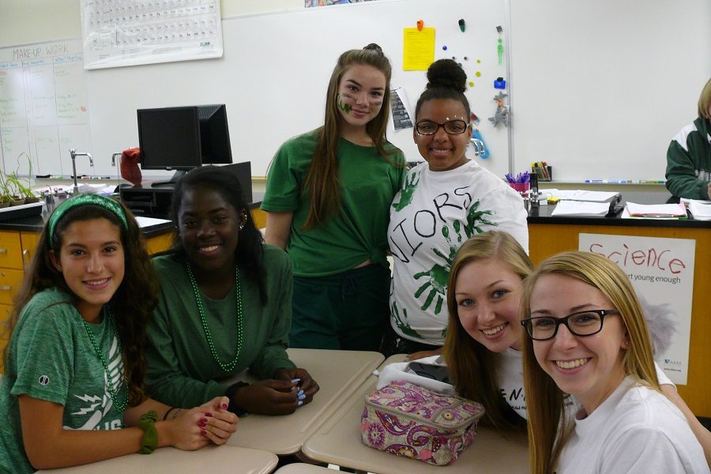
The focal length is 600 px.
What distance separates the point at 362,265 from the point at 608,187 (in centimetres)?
253

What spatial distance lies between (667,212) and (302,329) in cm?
168

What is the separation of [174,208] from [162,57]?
3.89 meters

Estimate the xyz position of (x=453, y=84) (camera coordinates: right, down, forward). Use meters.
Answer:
(0.29, -0.45, 1.77)

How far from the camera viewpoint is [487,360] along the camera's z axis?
4.46 ft

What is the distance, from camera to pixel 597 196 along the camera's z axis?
303 cm

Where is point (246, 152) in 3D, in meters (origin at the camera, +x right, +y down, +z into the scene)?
(-0.87, -0.68, 4.85)

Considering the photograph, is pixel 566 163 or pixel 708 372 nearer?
pixel 708 372

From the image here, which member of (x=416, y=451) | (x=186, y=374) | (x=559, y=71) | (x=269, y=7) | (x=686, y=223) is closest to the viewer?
(x=416, y=451)

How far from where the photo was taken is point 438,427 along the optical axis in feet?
3.85

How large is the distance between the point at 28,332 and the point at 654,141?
3587 mm

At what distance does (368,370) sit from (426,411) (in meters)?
0.46

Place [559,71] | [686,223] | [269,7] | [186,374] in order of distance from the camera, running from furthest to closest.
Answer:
[269,7], [559,71], [686,223], [186,374]

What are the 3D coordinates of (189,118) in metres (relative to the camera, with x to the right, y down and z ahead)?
(-0.96, -0.68, 3.50)

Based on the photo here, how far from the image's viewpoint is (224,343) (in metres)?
1.53

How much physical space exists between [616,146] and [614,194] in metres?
0.92

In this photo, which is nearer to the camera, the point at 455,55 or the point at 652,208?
the point at 652,208

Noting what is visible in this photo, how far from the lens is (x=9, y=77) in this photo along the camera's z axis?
18.8 ft

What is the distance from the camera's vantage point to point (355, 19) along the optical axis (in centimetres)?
428

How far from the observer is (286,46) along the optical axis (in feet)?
14.9

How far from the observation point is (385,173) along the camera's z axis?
1.91 metres

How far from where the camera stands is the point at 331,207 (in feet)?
6.12

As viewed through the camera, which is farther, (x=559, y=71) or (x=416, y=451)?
(x=559, y=71)
